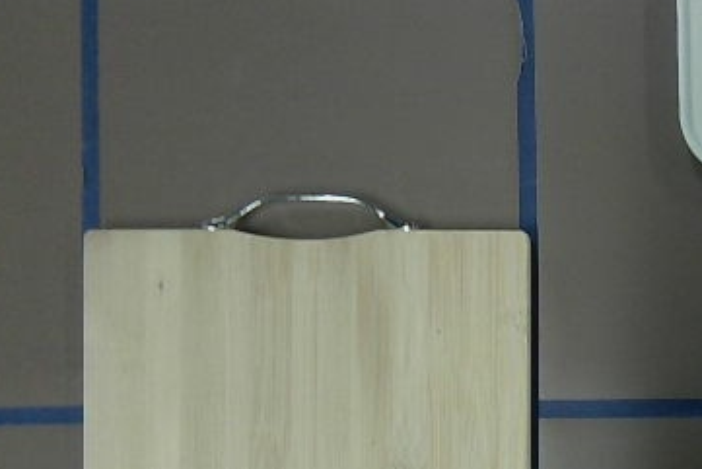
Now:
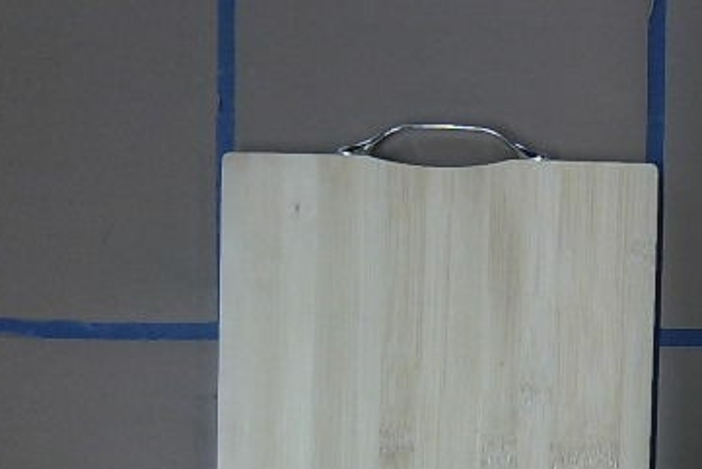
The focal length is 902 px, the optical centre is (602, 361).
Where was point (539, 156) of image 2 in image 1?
[407, 226]
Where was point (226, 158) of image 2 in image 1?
[88, 235]
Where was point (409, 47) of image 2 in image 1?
[274, 121]
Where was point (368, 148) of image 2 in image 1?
[232, 222]
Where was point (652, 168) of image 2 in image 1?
[521, 234]
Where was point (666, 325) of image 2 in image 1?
[544, 397]
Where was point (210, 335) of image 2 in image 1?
[76, 419]
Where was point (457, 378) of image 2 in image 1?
[328, 458]
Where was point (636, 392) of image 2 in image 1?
[513, 467]
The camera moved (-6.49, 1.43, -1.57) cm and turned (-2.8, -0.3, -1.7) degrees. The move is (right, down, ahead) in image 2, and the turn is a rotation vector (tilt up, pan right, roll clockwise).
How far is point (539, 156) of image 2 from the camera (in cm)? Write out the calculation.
In image 1: (407, 226)
Lens distortion: small
Corrected for the turn = (407, 226) rotated by (2.8, 0.3, 1.7) degrees = (415, 175)
Parallax in x = 415 - 539 = -124 px
Pixels from centre = 415 - 602 = -187 px
Depth = (focal length * move right - pixels from centre * move ahead) / parallax = (902 * (-6.49) - (-187) * (-1.57)) / (-124) = (-5853.98 - 293.59) / (-124) = -6147.57 / (-124) = 49.6 cm
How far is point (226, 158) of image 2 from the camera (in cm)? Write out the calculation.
In image 1: (88, 235)
Lens distortion: small
Corrected for the turn = (88, 235) rotated by (2.8, 0.3, 1.7) degrees = (95, 175)
Parallax in x = 95 - 226 = -131 px
Pixels from centre = 95 - 602 = -507 px
Depth = (focal length * move right - pixels from centre * move ahead) / parallax = (902 * (-6.49) - (-507) * (-1.57)) / (-131) = (-5853.98 - 795.99) / (-131) = -6649.97 / (-131) = 50.8 cm
